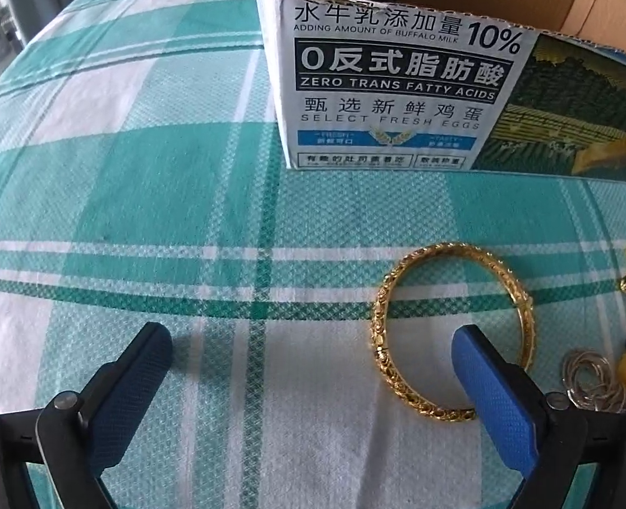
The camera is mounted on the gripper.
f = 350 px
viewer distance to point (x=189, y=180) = 14.5 cm
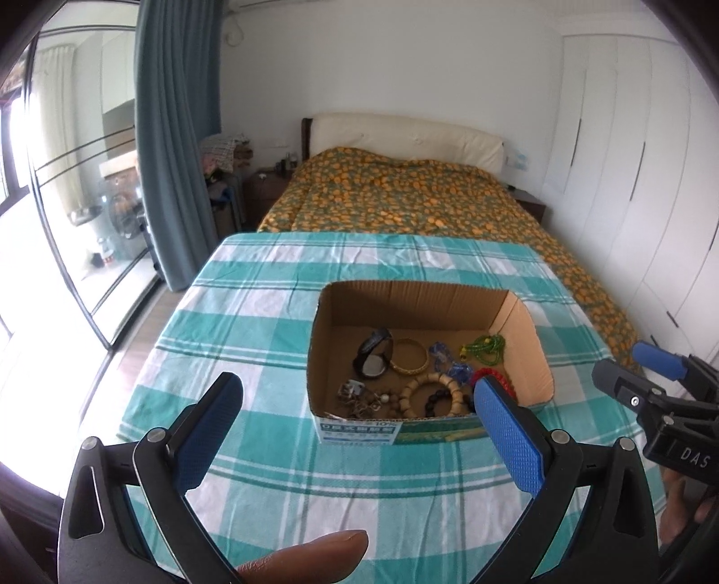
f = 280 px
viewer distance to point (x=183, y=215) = 143.9 cm
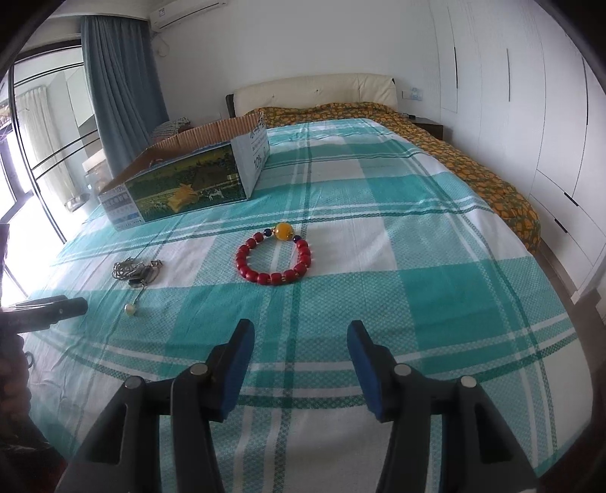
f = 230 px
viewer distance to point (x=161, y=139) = 182.5 cm
